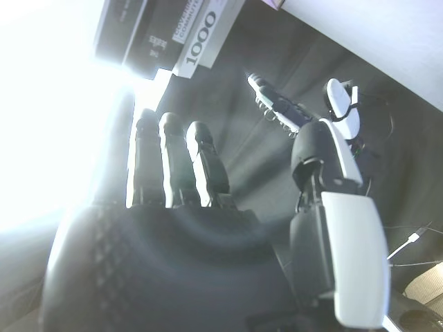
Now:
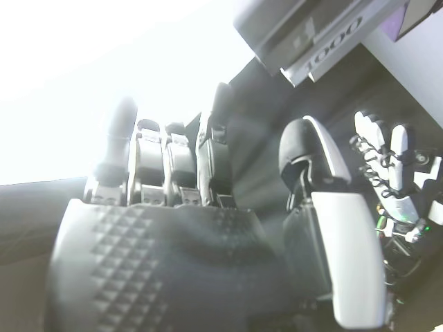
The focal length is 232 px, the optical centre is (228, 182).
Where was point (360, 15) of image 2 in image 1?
[210, 11]
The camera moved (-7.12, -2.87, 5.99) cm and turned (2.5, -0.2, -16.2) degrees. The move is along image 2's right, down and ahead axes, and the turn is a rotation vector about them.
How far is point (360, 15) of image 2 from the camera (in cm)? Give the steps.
Same point in image 1: (210, 11)
Lens distortion: too large to triangulate
Estimated depth ≈ 17.2 cm
